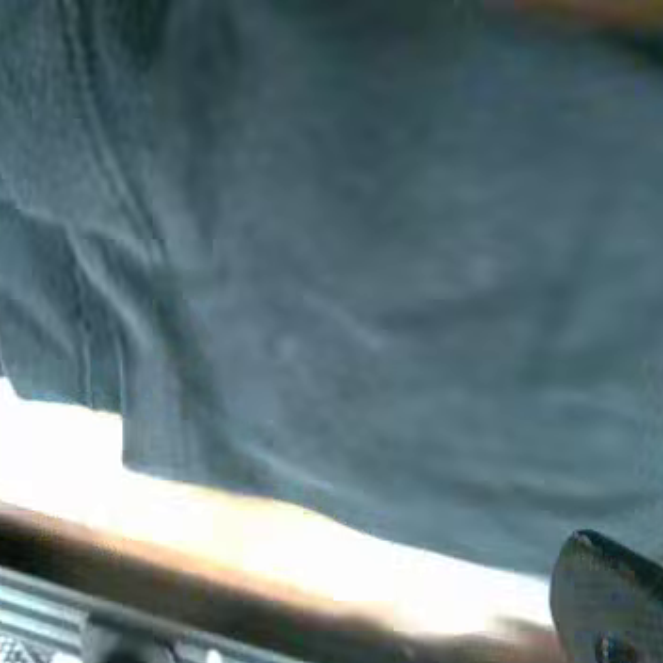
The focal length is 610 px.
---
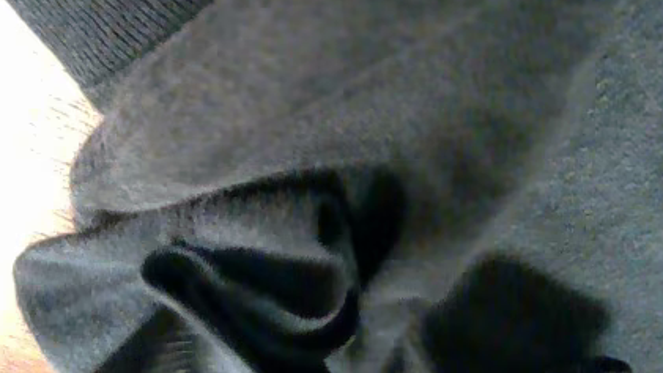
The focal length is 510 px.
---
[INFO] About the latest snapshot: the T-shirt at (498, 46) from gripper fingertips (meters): 0.06
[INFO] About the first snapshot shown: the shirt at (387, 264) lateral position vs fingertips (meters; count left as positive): -0.04
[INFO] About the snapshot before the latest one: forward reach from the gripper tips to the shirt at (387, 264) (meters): 0.11
